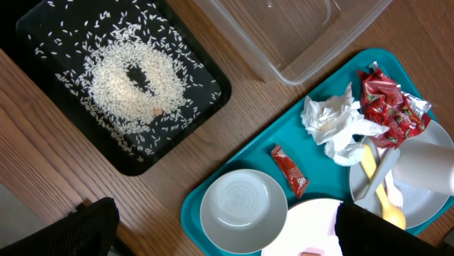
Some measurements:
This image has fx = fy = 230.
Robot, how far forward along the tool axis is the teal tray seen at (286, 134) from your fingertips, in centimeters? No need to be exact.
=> 24
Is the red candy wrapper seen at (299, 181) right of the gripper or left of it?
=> right
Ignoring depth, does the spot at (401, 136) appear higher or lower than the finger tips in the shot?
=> higher
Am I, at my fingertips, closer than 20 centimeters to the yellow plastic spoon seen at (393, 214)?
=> no
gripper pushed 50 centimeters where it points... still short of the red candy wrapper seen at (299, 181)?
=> no
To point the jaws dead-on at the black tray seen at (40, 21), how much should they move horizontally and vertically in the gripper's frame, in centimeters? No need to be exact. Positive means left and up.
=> 25, 7
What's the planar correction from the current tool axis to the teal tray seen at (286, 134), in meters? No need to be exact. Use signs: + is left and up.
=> -0.09, -0.09
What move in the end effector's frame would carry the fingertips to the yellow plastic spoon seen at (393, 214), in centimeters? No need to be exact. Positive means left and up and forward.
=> -26, -21, 19
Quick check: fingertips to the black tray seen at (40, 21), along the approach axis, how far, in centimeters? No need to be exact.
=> 26
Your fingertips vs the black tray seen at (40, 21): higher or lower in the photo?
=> lower
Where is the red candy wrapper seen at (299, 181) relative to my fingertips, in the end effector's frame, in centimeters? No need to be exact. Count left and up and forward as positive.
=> -11, -15, 21
